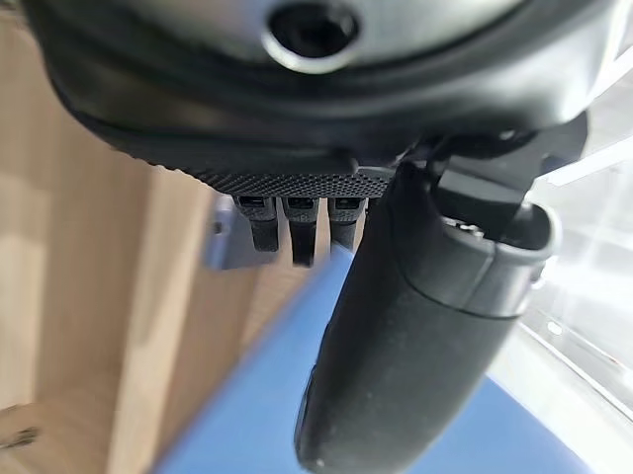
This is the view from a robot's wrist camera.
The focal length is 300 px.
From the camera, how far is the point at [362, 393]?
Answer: 74 mm
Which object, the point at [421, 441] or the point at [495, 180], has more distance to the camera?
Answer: the point at [421, 441]
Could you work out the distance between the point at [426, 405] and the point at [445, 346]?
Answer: 19 mm
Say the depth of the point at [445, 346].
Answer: 64 mm
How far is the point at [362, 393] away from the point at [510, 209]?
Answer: 54 mm
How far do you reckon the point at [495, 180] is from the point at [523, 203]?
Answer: 9 mm
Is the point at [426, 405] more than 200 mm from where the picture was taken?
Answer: no
